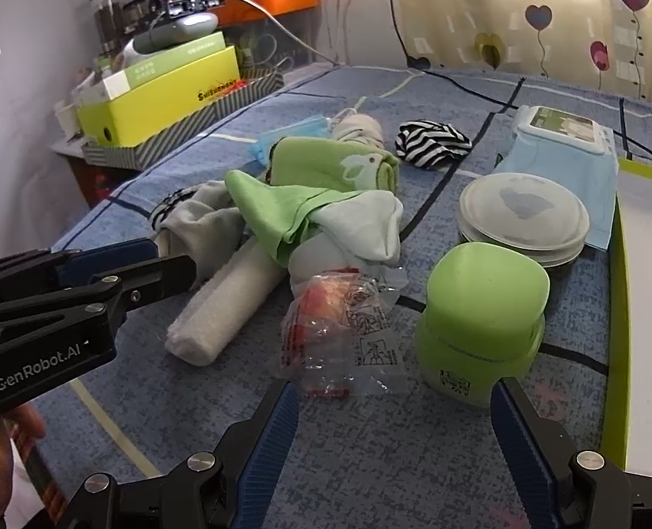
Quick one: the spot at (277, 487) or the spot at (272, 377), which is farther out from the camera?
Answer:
The spot at (272, 377)
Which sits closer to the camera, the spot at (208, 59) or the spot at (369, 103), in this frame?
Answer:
The spot at (369, 103)
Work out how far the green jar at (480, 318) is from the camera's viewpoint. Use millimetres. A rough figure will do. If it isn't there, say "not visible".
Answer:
127 mm
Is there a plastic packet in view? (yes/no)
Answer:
Yes
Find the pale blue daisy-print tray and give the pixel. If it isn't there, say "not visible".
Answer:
not visible
